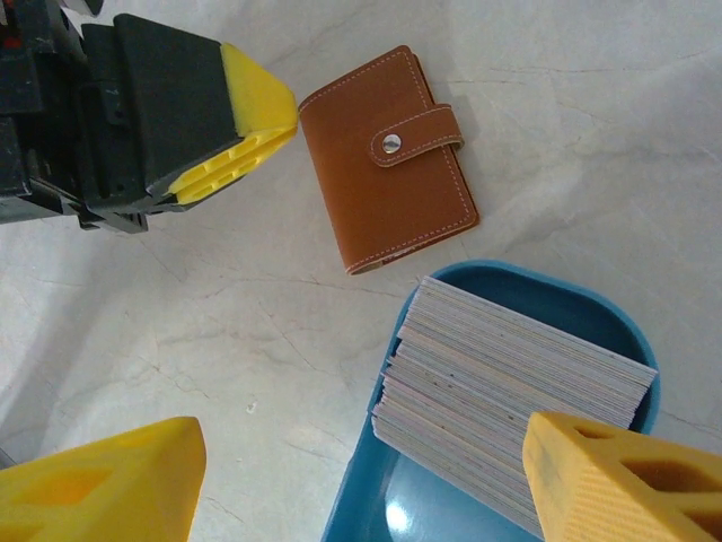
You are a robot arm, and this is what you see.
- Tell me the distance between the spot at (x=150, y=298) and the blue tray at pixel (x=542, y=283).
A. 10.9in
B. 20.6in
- A
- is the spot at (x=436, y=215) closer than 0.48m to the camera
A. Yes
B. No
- A
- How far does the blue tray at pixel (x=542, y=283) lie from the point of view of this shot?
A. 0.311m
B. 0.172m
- B
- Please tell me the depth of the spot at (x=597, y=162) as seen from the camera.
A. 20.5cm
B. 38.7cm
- A
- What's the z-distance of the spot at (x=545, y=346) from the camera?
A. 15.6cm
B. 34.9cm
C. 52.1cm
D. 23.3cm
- A
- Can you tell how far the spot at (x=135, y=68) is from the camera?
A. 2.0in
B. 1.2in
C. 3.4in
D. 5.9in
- D
